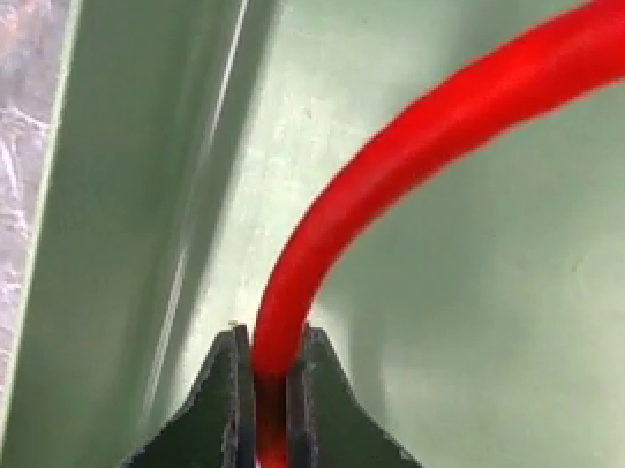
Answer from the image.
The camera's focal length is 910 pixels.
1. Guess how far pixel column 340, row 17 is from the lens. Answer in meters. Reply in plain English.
The distance from the camera to pixel column 340, row 17 is 0.156 m.
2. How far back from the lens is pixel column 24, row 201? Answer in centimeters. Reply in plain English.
Relative to the camera, pixel column 24, row 201 sits at a depth of 17.9 cm.
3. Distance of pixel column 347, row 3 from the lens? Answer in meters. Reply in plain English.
The depth of pixel column 347, row 3 is 0.155 m.
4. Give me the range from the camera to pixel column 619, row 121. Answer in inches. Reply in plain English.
From the lens, pixel column 619, row 121 is about 5.9 in away.
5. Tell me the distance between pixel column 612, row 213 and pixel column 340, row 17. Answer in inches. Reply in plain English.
A straight line from pixel column 612, row 213 to pixel column 340, row 17 would be 2.2 in long.
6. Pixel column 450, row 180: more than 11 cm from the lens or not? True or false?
True.
